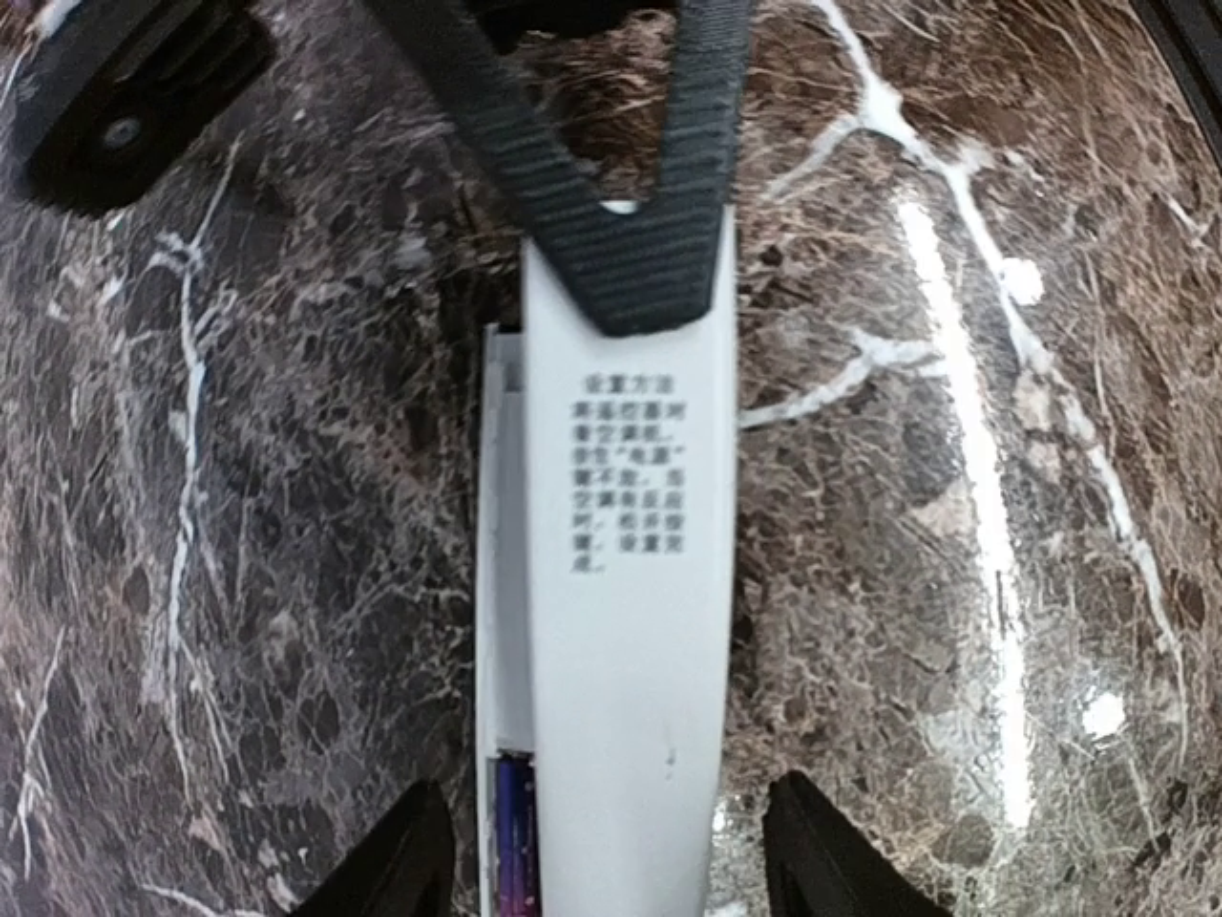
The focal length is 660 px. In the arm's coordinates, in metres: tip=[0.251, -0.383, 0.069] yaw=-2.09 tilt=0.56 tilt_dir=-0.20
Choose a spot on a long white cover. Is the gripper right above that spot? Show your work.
Long white cover: pixel (631, 575)
Spot straight below the gripper: (610, 808)
Offset right in the image ≈ 0.005 m
Offset up in the image ≈ 0.038 m
Image right, in the arm's axes = (cos(yaw), sin(yaw)) = (cos(-2.09), sin(-2.09)) = (-0.496, -0.868)
Image up, in the arm's axes = (-sin(yaw), cos(yaw)) = (0.868, -0.496)
Move = offset right × image right + offset up × image up = 0.005 × (-0.496, -0.868) + 0.038 × (0.868, -0.496) = (0.031, -0.023) m
Target = tip + move = (0.251, -0.383) + (0.031, -0.023) = (0.282, -0.406) m
Distance to move = √(0.031² + (-0.023)²) = 0.039 m
Lined up (within 0.02 m)? 0.039 ≥ 0.02, so no
